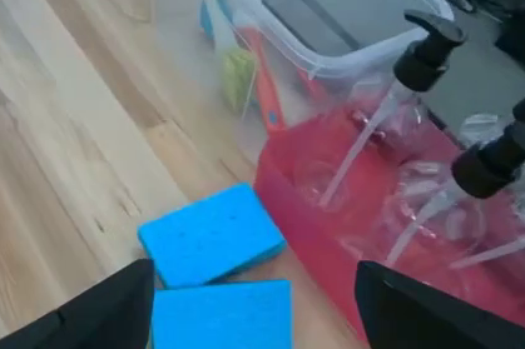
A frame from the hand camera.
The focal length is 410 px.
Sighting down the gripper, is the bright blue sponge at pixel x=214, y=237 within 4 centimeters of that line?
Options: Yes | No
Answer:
No
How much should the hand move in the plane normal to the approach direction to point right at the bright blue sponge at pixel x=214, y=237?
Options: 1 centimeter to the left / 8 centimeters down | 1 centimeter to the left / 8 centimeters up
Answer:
1 centimeter to the left / 8 centimeters down
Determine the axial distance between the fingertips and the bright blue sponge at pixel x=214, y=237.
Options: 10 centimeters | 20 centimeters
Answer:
20 centimeters
